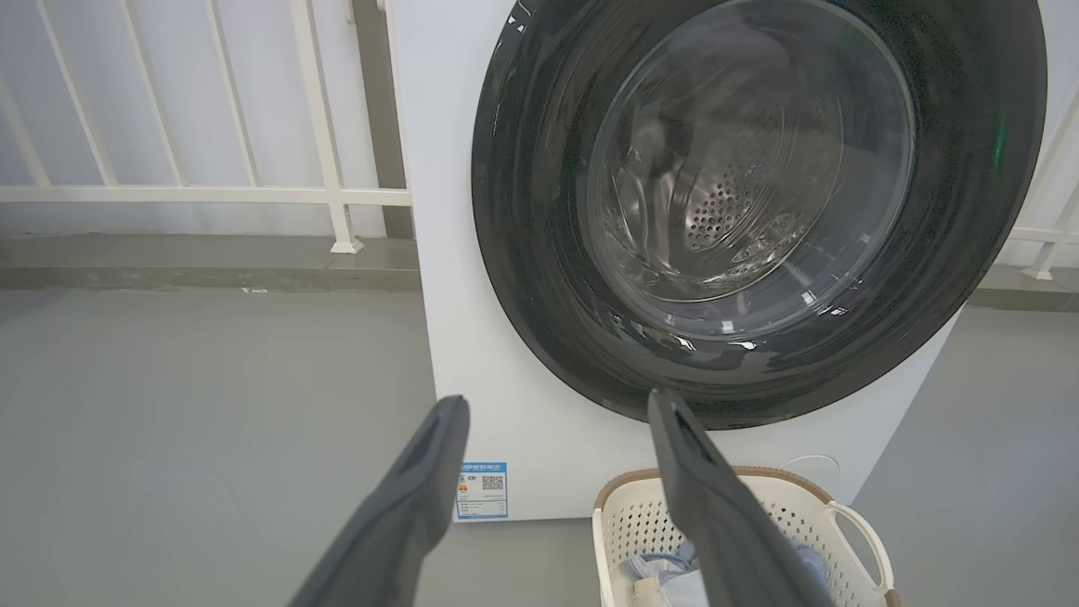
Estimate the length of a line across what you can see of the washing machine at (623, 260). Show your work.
Real size ≈ 52.1 cm
Edge pixels: (420, 260), (992, 260)
Apparent size = 992 − 420 = 572 px
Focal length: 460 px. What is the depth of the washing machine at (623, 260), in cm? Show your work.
Distance = focal length × real size / apparent size = 460 × 52.1 / 572 = 41.9 cm
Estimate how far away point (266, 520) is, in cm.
59.6
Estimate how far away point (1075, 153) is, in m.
1.232
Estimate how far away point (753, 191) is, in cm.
45.7
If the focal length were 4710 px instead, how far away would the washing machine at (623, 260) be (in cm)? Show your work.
Distance = focal length × real size / apparent size = 4710 × 52.1 / 572 = 429.0 cm
